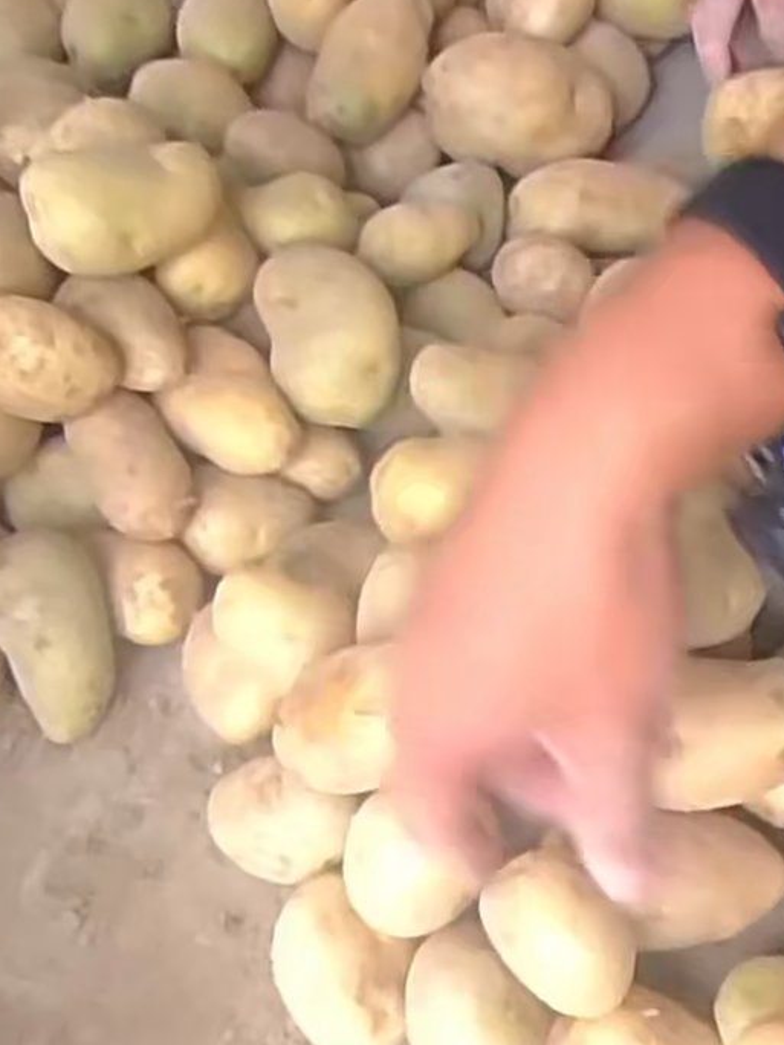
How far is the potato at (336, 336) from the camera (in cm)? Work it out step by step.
Opposite edges: (327, 247), (327, 425)
Real span ≈ 8.9 cm
Span in pixels = 425 − 247 = 178 px
Focal length ≈ 1210 px
Distance from the camera = focal length × real span ÷ span in pixels = 1210 × 8.9 ÷ 178 = 60.5 cm
